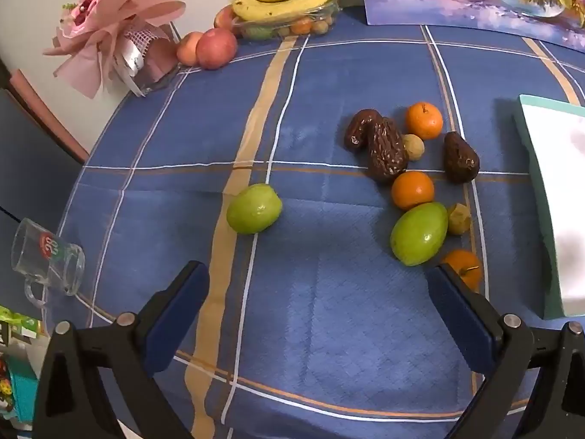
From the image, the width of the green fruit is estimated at 2 inches.
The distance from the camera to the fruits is 8 inches.
